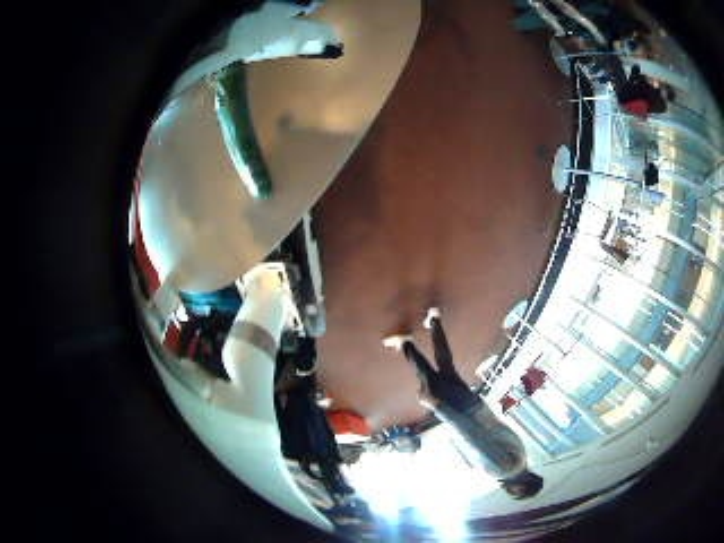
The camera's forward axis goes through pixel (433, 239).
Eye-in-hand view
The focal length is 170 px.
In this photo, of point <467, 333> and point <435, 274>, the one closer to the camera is point <435, 274>.
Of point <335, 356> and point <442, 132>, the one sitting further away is point <335, 356>.
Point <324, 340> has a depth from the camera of 1.1 metres.
